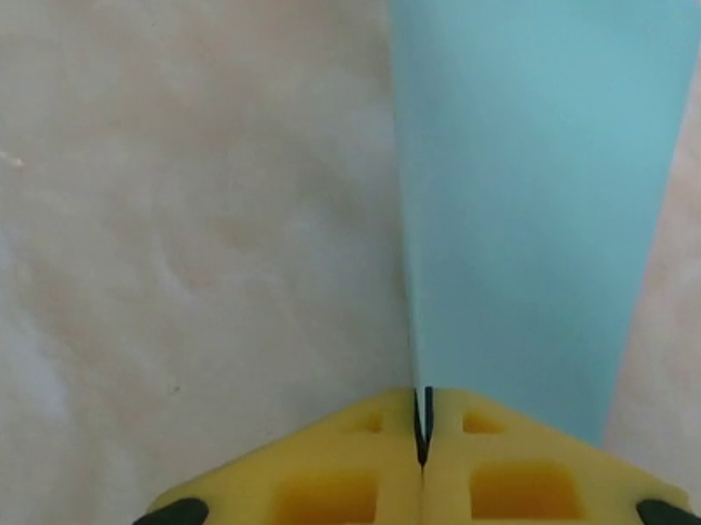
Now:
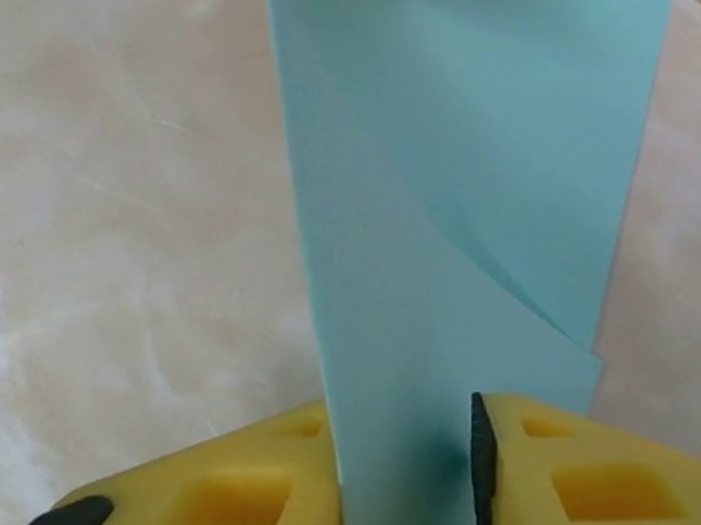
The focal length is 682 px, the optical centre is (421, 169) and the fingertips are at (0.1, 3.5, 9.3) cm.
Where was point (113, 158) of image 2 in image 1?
[113, 61]
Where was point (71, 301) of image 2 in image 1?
[75, 197]
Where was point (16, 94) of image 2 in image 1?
out of view
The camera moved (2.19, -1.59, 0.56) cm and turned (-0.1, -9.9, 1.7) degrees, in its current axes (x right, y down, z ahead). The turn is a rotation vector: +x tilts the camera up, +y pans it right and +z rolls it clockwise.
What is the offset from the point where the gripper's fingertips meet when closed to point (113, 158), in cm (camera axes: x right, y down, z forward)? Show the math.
Match in image 1: (113, 61)
Lens distortion: small
With the camera's turn undone = (113, 61) rotated by (0.1, 9.9, -1.7) degrees = (243, 73)
Shift in x = 243 - 113 = 130 px
Pixels from centre = 243 - 421 = -178 px
Depth = (focal length · move right - pixels from centre · move ahead) / shift = (682 · 2.19 - (-178) · 0.56) / 130 = (1493.58 - (-99.68)) / 130 = 1593.26 / 130 = 12.3 cm
Right of the camera = (x - centre x) · depth / focal length = (113 - 421) · 12.3 / 682 = -5.6 cm
Down from the camera = (y - centre y) · depth / focal length = (158 - 169) · 12.3 / 682 = -0.2 cm
From the fingertips = (right, down, depth) - fingertips = (-5.6, -0.2, 12.3) - (0.1, 3.5, 9.3) = (-5.7, -3.7, 3.0) cm
Between the fingers? no
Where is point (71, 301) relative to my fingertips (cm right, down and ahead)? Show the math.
Match in image 1: (75, 197)
Lens distortion: small
With the camera's turn undone = (75, 197) rotated by (0.1, 9.9, -1.7) degrees = (213, 202)
Shift in x = 213 - 71 = 142 px
Pixels from centre = 213 - 421 = -208 px
Depth = (focal length · move right - pixels from centre · move ahead) / shift = (682 · 2.19 - (-208) · 0.56) / 142 = (1493.58 - (-116.48)) / 142 = 1610.06 / 142 = 11.3 cm
Right of the camera = (x - centre x) · depth / focal length = (71 - 421) · 11.3 / 682 = -5.8 cm
Down from the camera = (y - centre y) · depth / focal length = (301 - 169) · 11.3 / 682 = 2.2 cm
From the fingertips = (right, down, depth) - fingertips = (-5.8, 2.2, 11.3) - (0.1, 3.5, 9.3) = (-5.9, -1.3, 2.0) cm
Between the fingers? no
